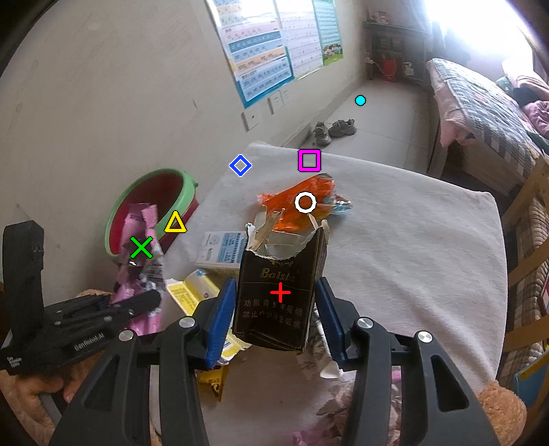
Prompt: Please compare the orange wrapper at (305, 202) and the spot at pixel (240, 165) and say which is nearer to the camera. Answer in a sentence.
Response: Between the spot at pixel (240, 165) and the orange wrapper at (305, 202), the nearer to the camera turns out to be the orange wrapper at (305, 202).

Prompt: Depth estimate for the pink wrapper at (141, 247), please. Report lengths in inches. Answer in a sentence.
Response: The camera is separated from the pink wrapper at (141, 247) by 6.4 inches.

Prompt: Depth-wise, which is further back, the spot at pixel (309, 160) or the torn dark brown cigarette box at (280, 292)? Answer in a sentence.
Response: Measured from the camera, the farther of the spot at pixel (309, 160) and the torn dark brown cigarette box at (280, 292) is the spot at pixel (309, 160).

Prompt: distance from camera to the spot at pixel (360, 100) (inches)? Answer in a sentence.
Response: In this image, the depth of the spot at pixel (360, 100) is roughly 54.6 inches.

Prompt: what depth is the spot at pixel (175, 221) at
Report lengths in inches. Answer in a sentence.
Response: The distance from the camera to the spot at pixel (175, 221) comes out to 12.7 inches.

